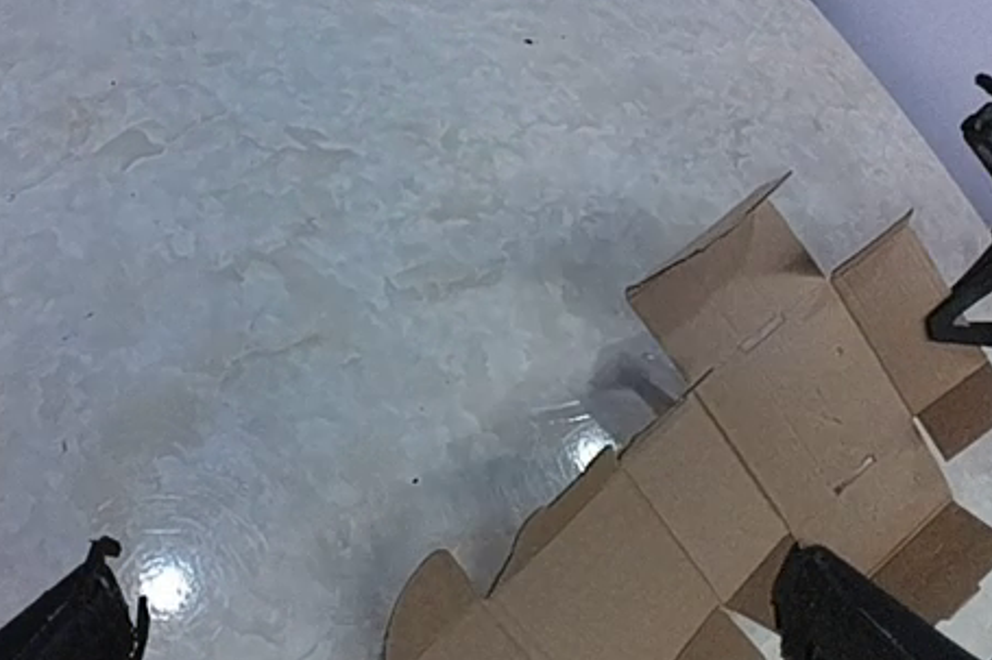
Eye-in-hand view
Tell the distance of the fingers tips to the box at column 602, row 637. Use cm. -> 27.0
